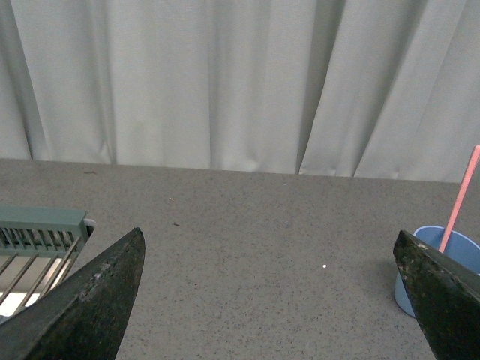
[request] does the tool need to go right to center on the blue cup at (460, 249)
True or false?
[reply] True.
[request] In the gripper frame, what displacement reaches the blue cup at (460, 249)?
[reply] 266 millimetres right, 188 millimetres down, 201 millimetres forward.
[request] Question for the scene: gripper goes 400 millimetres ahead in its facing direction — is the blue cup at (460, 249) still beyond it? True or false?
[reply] False.
